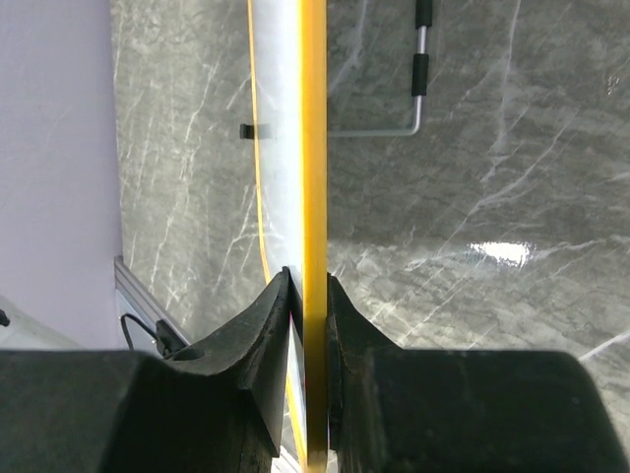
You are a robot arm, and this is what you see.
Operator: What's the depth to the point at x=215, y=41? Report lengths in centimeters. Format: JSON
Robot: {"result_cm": 40.6}
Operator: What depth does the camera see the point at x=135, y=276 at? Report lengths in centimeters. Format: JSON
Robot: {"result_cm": 72.3}
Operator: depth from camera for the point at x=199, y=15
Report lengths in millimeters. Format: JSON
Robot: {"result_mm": 415}
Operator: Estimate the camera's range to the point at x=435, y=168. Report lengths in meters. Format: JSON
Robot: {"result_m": 0.268}
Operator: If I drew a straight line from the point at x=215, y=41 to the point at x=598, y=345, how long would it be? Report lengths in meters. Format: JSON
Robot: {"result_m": 0.426}
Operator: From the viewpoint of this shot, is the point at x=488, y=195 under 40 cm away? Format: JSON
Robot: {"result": true}
